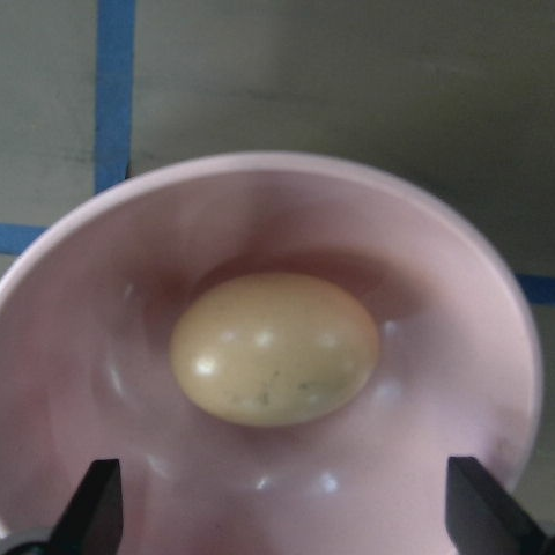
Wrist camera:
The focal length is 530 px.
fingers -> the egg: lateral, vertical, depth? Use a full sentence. Measured from the fingertips in the gripper frame, the egg lies 0.1 inches to the left, 1.7 inches up and 0.7 inches back.
